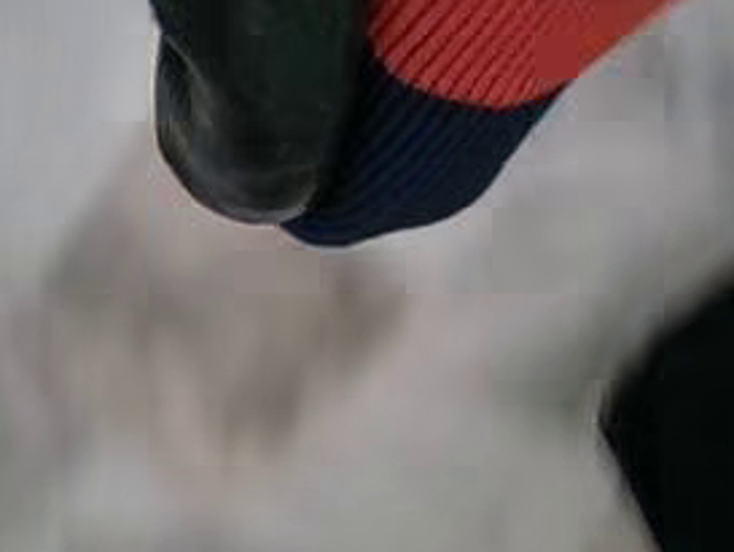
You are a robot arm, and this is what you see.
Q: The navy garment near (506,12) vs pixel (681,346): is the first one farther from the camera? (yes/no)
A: no
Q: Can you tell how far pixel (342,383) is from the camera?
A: About 1032 mm.
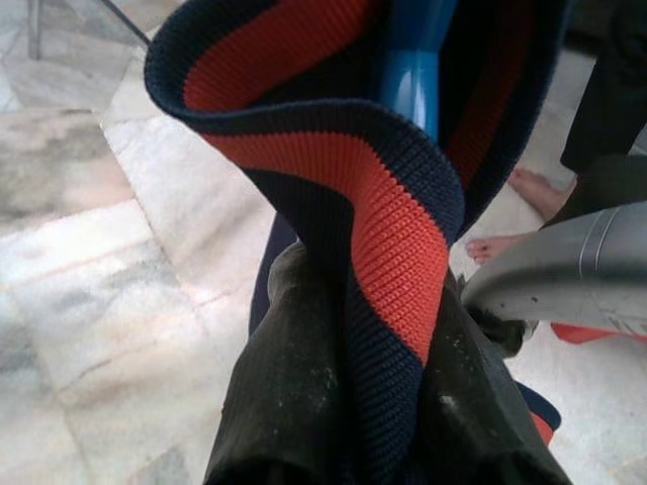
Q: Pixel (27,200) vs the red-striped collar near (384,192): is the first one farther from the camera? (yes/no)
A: yes
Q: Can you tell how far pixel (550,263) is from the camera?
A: About 327 mm.
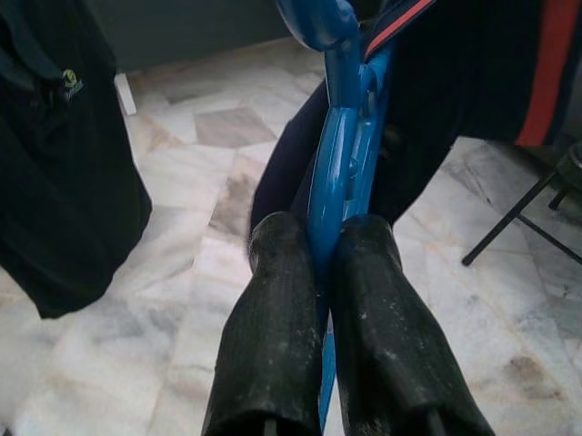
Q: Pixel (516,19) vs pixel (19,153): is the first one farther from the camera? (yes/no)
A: no
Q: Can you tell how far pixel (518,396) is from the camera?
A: About 783 mm.
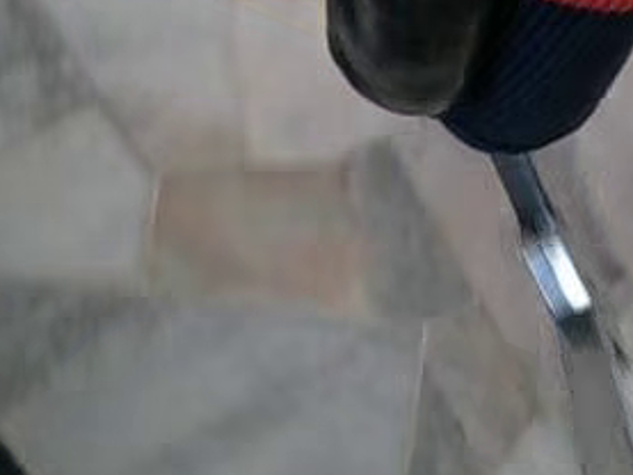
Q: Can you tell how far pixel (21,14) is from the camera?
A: About 731 mm.
